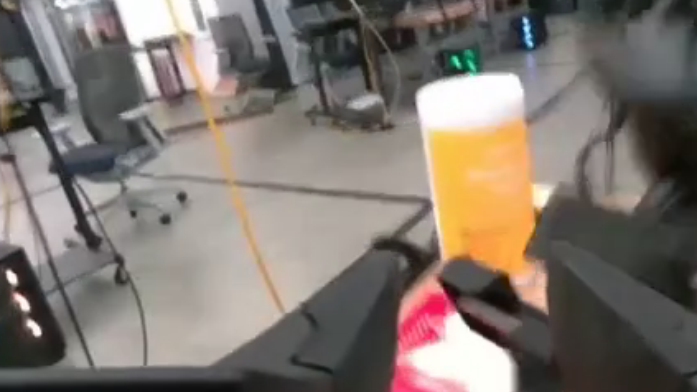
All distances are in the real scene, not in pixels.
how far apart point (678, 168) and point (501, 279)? approximately 0.3 feet
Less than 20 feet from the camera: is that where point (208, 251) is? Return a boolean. true
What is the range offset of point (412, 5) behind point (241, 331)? approximately 8.7 feet
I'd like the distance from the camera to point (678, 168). approximately 0.7 feet
